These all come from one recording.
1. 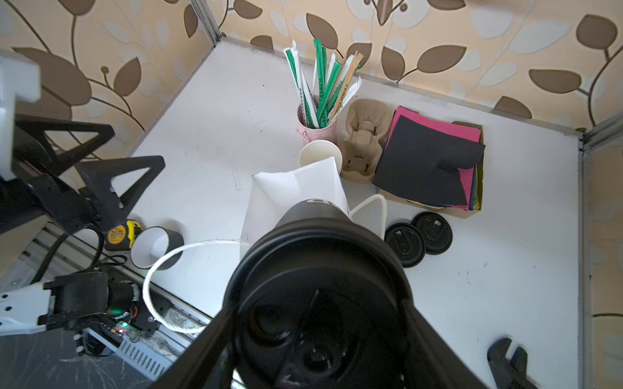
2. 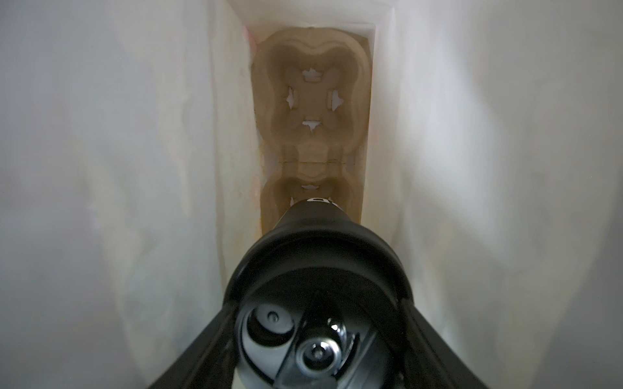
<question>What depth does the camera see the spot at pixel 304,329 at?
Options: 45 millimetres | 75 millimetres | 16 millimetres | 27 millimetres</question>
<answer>75 millimetres</answer>
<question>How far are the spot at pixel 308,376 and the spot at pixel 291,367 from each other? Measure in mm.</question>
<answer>7 millimetres</answer>
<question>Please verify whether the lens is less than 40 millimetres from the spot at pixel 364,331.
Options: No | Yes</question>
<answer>No</answer>
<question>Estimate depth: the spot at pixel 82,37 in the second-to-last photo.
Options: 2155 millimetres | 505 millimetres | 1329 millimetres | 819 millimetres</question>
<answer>505 millimetres</answer>
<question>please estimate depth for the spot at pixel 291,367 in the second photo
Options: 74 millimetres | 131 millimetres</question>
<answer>74 millimetres</answer>
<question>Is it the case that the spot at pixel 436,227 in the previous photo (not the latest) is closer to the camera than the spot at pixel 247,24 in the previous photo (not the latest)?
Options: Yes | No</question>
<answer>Yes</answer>
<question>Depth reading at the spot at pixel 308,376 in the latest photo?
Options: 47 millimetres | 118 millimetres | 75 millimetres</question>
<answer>75 millimetres</answer>
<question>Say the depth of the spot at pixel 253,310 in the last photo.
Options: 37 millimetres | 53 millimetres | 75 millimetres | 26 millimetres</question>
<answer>75 millimetres</answer>
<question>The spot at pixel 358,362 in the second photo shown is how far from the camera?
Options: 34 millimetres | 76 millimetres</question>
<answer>76 millimetres</answer>
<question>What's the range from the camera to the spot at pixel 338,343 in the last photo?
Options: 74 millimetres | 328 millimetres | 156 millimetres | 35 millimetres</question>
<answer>74 millimetres</answer>
